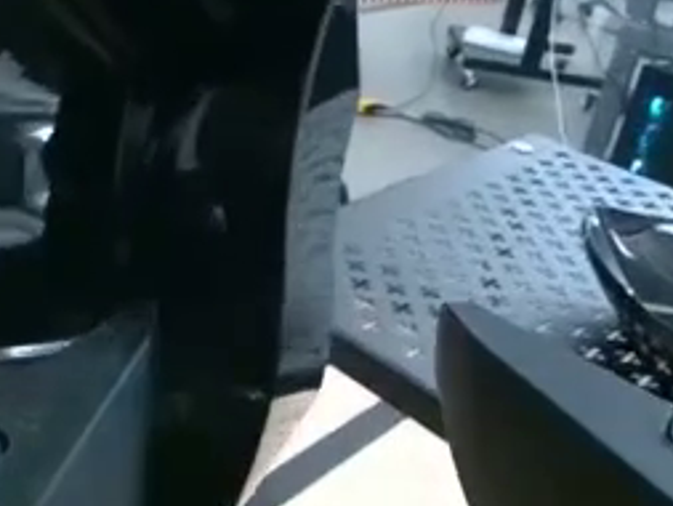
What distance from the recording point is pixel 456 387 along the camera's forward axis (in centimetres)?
10.2

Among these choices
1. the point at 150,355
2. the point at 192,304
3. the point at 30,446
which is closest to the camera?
the point at 30,446

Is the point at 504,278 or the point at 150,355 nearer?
the point at 150,355

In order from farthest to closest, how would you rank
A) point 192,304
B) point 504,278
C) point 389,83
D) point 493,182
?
point 389,83, point 493,182, point 504,278, point 192,304

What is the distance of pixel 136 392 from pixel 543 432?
4.0cm

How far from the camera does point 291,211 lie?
0.332ft

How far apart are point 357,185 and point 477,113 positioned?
2.978ft

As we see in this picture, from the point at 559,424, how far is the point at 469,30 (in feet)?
12.676

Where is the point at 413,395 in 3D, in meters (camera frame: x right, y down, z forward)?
(0.019, 0.037, 0.235)

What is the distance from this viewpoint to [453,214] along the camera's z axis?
32.9cm

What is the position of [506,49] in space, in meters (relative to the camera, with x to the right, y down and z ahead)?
(0.709, -0.866, 3.708)

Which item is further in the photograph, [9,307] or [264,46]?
[9,307]

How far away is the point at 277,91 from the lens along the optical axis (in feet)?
0.334

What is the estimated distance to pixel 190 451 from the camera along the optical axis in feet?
0.371

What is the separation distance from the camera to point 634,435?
74mm

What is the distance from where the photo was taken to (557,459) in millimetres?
80

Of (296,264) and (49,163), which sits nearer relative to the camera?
(296,264)

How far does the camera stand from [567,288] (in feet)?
0.968

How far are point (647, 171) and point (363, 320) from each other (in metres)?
2.709

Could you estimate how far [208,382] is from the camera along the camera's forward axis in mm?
112

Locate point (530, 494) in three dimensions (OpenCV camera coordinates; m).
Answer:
(0.018, 0.023, 0.086)

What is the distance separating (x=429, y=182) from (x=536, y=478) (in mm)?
272

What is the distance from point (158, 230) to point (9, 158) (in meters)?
0.042
